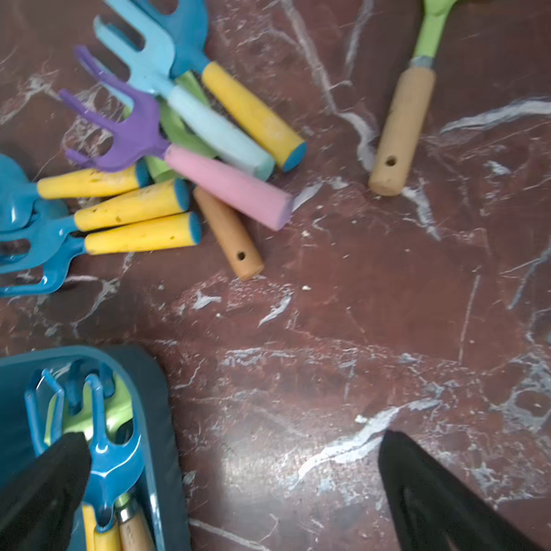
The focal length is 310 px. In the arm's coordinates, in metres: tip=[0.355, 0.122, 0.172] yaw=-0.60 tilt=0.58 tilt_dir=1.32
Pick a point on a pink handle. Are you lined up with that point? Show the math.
Pink handle: at (262, 201)
Going straight down, the gripper lands at: (276, 355)
Gap right in the image ≈ -0.004 m
Gap up in the image ≈ 0.104 m
Image right, in the arm's axes = (cos(yaw), sin(yaw)) = (cos(-0.60), sin(-0.60)) = (0.825, -0.565)
Image up, in the arm's axes = (-sin(yaw), cos(yaw)) = (0.565, 0.825)
Move = gap right × image right + gap up × image up = -0.004 × (0.825, -0.565) + 0.104 × (0.565, 0.825) = (0.055, 0.088) m
Goal = tip + move = (0.355, 0.122) + (0.055, 0.088) = (0.410, 0.210) m
Distance to move = √(0.055² + 0.088²) = 0.104 m
Lined up (within 0.02 m)? 0.104 ≥ 0.02, so no
